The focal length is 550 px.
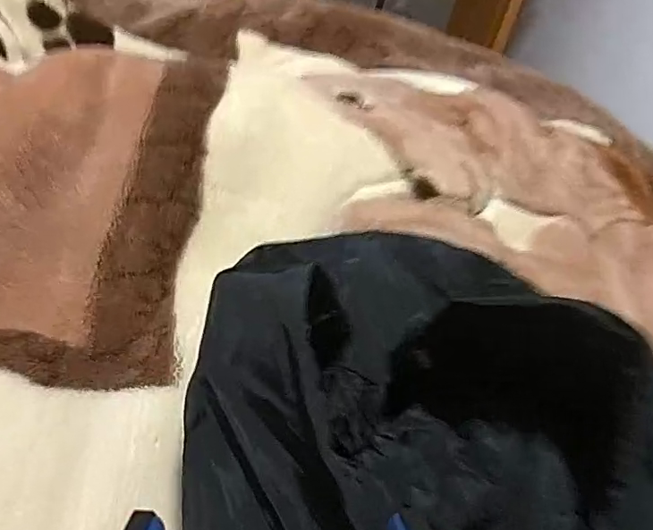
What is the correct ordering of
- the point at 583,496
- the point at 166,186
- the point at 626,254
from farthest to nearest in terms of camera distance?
the point at 626,254 → the point at 166,186 → the point at 583,496

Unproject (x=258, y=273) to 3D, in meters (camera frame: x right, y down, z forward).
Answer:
(-0.028, 0.003, 0.232)

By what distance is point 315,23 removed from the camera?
0.77m

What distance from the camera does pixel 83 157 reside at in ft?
1.17

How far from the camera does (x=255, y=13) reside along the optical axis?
743mm

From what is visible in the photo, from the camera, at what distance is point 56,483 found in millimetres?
235

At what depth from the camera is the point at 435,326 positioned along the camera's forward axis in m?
0.28

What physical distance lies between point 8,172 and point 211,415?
23.2 cm

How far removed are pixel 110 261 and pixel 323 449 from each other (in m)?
0.21

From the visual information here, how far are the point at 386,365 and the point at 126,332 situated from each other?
0.15 meters

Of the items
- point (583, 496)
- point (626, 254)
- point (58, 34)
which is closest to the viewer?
point (583, 496)

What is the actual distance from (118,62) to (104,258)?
0.19 meters

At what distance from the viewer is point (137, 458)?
10.04 inches

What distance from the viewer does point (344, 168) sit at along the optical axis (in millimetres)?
463

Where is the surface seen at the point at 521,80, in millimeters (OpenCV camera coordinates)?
(357, -350, 933)

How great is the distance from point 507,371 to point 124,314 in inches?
8.91

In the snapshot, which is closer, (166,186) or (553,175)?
(166,186)

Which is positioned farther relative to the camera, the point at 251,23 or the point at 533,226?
the point at 251,23

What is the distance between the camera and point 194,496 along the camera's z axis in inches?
8.03

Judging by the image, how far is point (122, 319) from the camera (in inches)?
12.59

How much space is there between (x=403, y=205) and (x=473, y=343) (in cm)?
21.8

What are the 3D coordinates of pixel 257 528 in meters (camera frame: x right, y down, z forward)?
(-0.026, 0.100, 0.192)

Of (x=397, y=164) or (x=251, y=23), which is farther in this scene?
(x=251, y=23)
